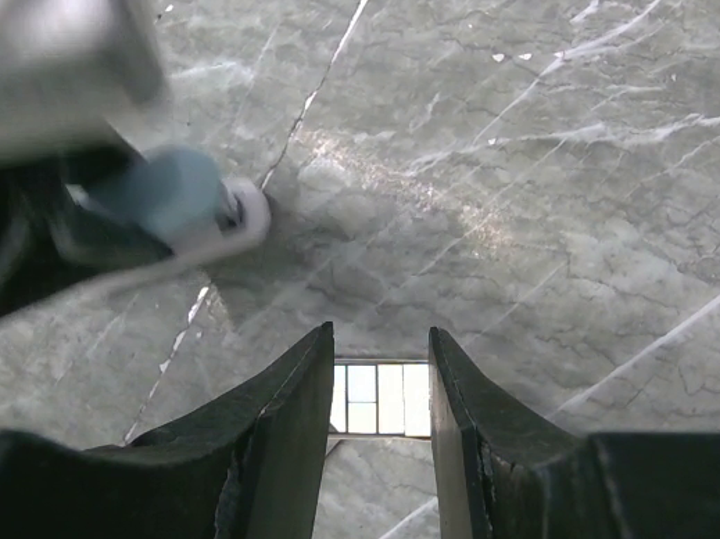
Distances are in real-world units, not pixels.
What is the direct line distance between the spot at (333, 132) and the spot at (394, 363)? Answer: 104 mm
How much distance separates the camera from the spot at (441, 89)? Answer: 227 mm
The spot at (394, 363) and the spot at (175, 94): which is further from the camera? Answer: the spot at (175, 94)
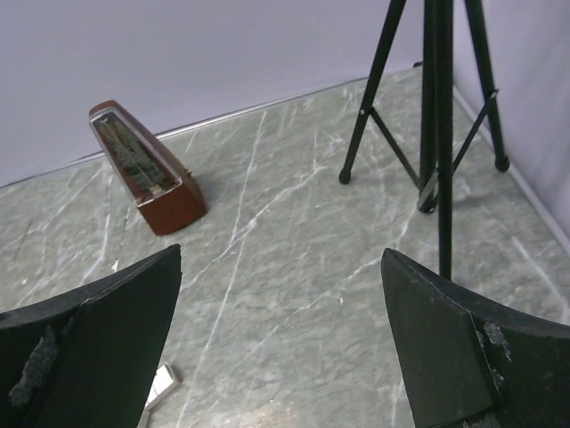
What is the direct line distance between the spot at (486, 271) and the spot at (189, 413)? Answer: 382 mm
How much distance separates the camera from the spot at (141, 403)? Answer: 111 mm
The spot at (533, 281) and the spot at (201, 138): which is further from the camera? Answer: the spot at (201, 138)
